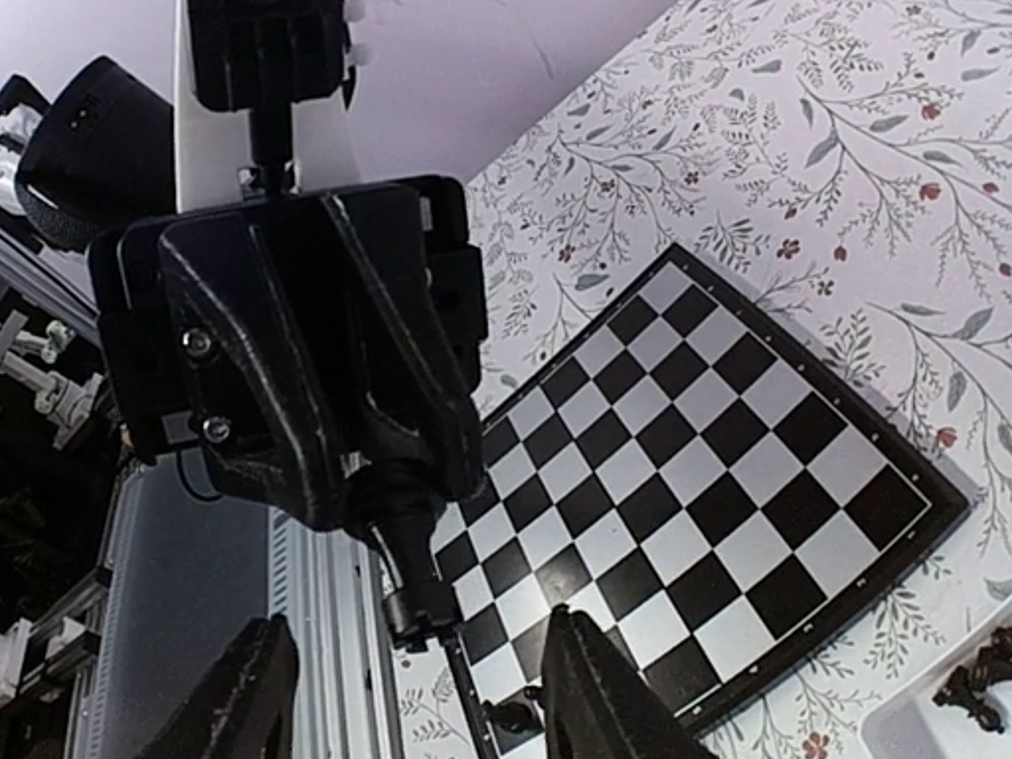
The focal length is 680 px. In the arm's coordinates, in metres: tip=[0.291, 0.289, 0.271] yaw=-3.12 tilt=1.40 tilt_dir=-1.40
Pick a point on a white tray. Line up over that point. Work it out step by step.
White tray: at (914, 738)
Where the gripper would land: (809, 756)
Offset right in the picture ≈ 0.048 m
Offset up in the picture ≈ -0.013 m, after correcting for the viewing angle (in raw pixels, the point is above the landing spot)
Picture right, in the arm's axes = (cos(yaw), sin(yaw)) = (cos(-3.12), sin(-3.12)) = (-1.000, -0.022)
Picture up, in the arm's axes = (-sin(yaw), cos(yaw)) = (0.022, -1.000)
Move = offset right × picture right + offset up × picture up = 0.048 × (-1.000, -0.022) + (-0.013) × (0.022, -1.000) = (-0.048, 0.012) m
Goal = tip + move = (0.291, 0.289) + (-0.048, 0.012) = (0.243, 0.301) m
Length of the move = √((-0.048)² + 0.012²) = 0.049 m
Lined up already (within 0.02 m)? 0.049 ≥ 0.02, so no
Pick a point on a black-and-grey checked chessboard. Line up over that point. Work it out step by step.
Black-and-grey checked chessboard: at (694, 487)
Where the gripper would land: (809, 756)
Offset right in the picture ≈ -0.012 m
Offset up in the picture ≈ 0.156 m
Picture right, in the arm's axes = (cos(yaw), sin(yaw)) = (cos(-3.12), sin(-3.12)) = (-1.000, -0.022)
Picture up, in the arm's axes = (-sin(yaw), cos(yaw)) = (0.022, -1.000)
Move = offset right × picture right + offset up × picture up = -0.012 × (-1.000, -0.022) + 0.156 × (0.022, -1.000) = (0.015, -0.156) m
Goal = tip + move = (0.291, 0.289) + (0.015, -0.156) = (0.306, 0.133) m
Length of the move = √(0.015² + (-0.156)²) = 0.157 m
Lined up already (within 0.02 m)? 0.157 ≥ 0.02, so no
